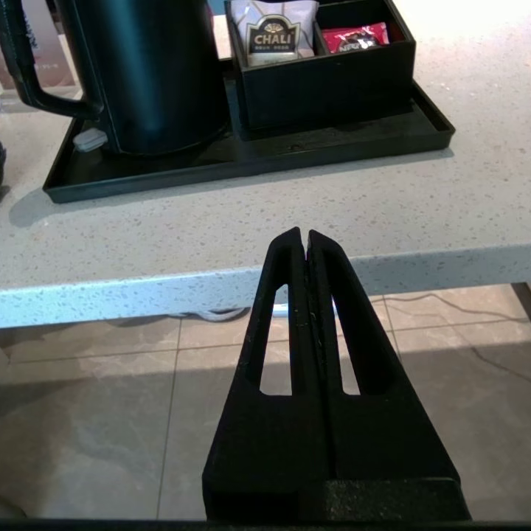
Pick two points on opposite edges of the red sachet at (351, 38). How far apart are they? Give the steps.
Actual span ≈ 6.3 cm
Opposite edges: (327, 41), (387, 34)
Span in pixels = √((387 − 327)² + (41 − 34)²) = 60 px
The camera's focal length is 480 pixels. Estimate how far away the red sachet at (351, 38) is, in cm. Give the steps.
Distance = focal length × actual span / span in pixels = 480 × 6.3 / 60 = 50.4 cm
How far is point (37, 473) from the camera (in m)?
1.201
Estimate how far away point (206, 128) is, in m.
0.468
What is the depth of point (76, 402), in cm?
133.6
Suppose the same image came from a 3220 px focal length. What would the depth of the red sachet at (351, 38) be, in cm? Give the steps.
Distance = focal length × actual span / span in pixels = 3220 × 6.3 / 60 = 338.1 cm
